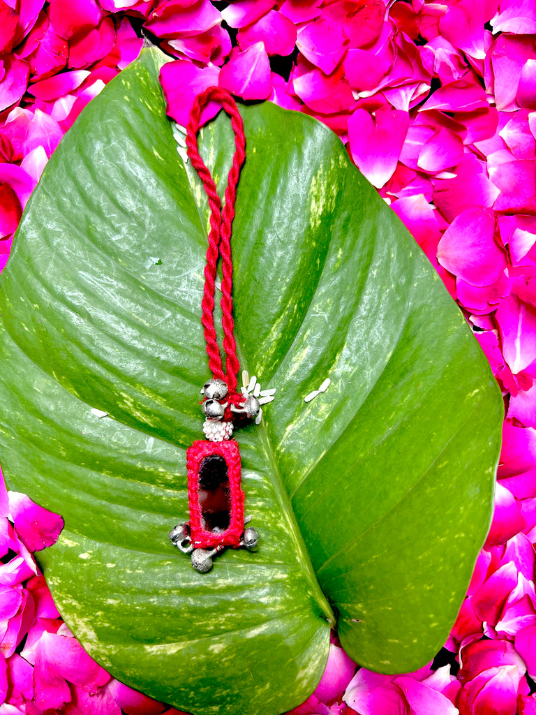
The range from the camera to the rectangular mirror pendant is 0.318 m.
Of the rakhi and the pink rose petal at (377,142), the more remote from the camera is the pink rose petal.
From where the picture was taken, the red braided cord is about 0.321 m away.
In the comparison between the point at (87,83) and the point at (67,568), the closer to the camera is the point at (67,568).
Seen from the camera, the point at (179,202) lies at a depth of 0.325 m.
